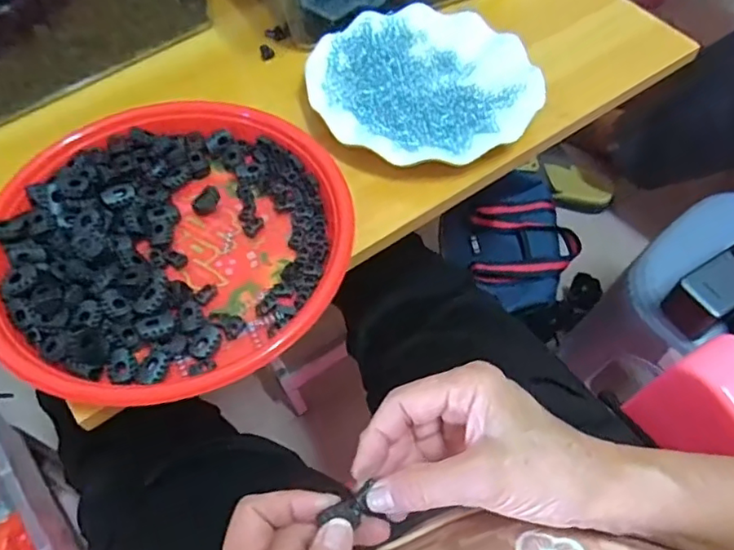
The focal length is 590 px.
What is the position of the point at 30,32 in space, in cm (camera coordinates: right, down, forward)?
(-25.4, -18.3, 46.6)

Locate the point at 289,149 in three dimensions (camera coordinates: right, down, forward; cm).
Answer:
(-5.8, -9.3, 44.6)

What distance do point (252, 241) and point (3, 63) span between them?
24.5cm

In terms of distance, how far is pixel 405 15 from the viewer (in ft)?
1.75

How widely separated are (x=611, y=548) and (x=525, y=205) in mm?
785

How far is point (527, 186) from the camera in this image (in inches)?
40.18

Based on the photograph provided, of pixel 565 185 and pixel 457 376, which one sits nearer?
pixel 457 376

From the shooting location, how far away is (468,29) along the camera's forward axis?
52.9 cm

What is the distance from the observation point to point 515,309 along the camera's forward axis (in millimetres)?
905

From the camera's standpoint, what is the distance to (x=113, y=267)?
39.4 cm

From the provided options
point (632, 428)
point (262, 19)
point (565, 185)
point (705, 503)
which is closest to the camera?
point (705, 503)

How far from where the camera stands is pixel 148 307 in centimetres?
36.9

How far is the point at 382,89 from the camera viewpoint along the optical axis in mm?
481

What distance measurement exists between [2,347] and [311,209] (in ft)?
0.68

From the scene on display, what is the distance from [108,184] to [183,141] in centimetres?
6.6

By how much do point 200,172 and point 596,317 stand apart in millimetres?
492

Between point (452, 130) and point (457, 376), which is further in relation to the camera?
point (452, 130)

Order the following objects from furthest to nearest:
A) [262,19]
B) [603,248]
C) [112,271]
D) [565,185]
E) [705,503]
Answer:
[565,185] > [603,248] > [262,19] > [112,271] > [705,503]

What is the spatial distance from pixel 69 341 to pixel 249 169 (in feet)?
0.57

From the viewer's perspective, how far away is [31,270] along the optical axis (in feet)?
1.24

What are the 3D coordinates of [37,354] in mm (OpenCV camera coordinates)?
(-199, 48, 365)

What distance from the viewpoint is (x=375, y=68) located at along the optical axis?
1.619 feet
